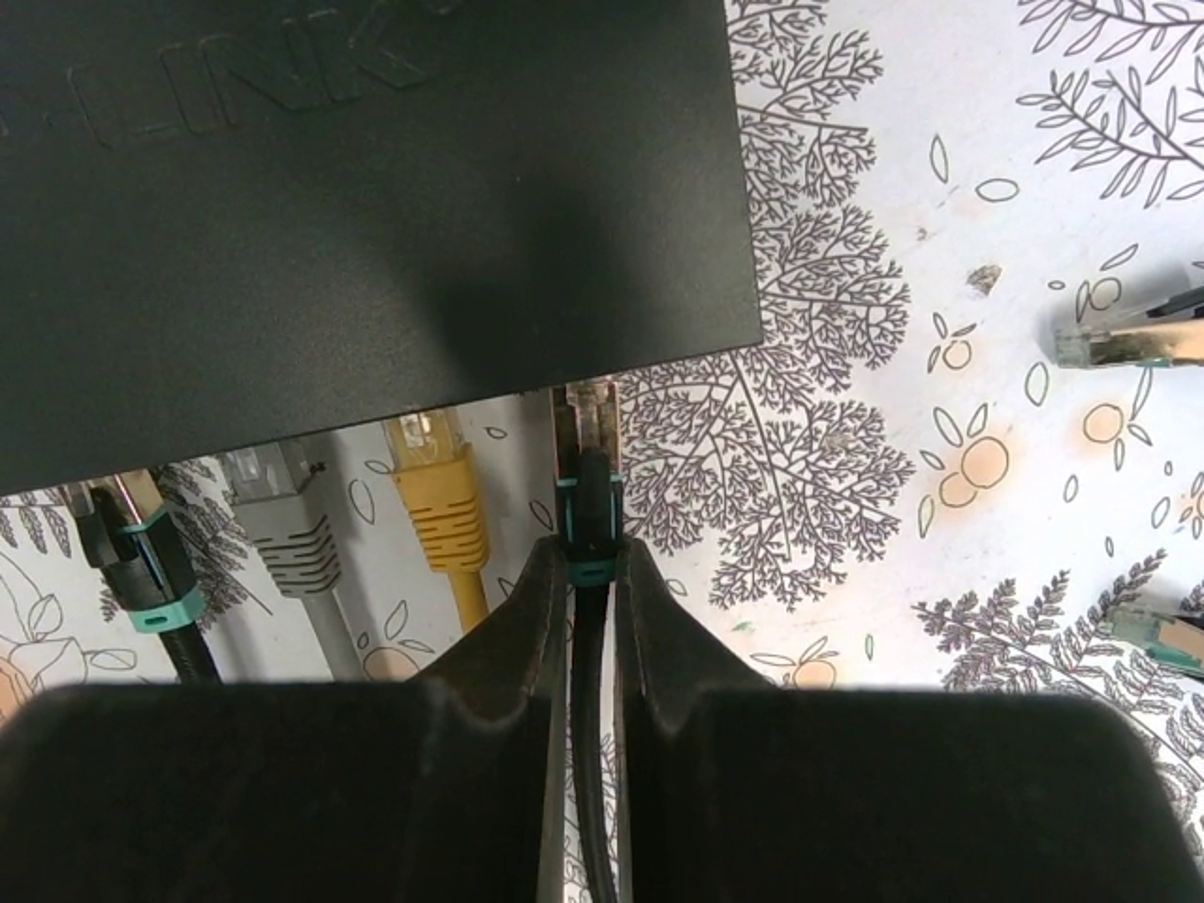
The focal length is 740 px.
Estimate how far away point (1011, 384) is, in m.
0.14
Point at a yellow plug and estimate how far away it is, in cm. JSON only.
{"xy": [433, 456], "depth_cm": 12.7}
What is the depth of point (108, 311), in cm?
10.0
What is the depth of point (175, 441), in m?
0.11
